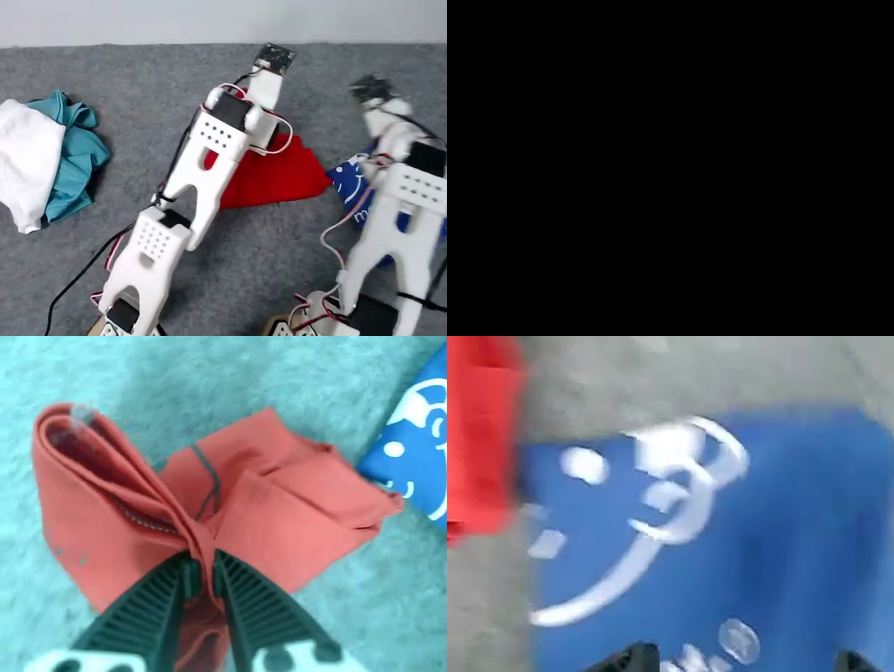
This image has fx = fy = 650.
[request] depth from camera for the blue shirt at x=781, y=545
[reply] 220 millimeters.
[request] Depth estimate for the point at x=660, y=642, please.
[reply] 221 millimeters.
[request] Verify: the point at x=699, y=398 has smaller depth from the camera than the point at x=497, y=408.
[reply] Nope.
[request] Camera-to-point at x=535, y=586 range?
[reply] 233 millimeters.
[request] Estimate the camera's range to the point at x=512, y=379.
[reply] 217 millimeters.
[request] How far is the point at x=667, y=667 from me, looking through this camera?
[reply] 222 millimeters.
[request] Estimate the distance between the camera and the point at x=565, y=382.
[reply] 236 millimeters.
